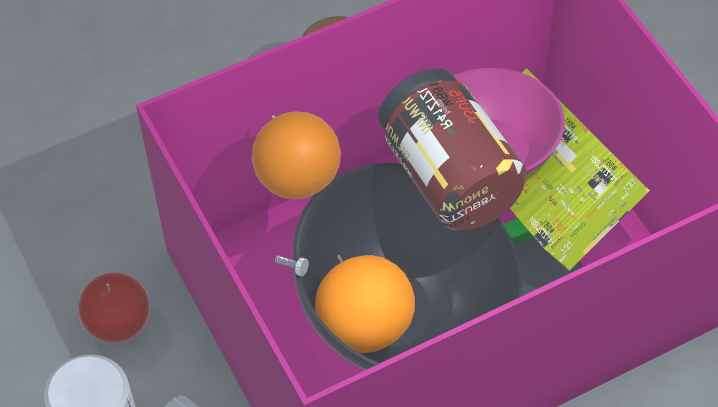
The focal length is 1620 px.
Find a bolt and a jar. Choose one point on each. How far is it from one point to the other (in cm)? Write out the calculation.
Bolt: at (297, 265), depth ≈ 127.4 cm
Jar: at (451, 149), depth ≈ 126.3 cm
Gap in the image plane ≈ 15.1 cm
Depth gap = 127.4 - 126.3 = 1.1 cm
Distance = √(gap in the image plane² + depth gap²) = √(15.1² + 1.1²) = 15.1 cm
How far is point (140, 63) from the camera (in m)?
1.60
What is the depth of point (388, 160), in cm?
152.3
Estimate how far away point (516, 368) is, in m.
1.28
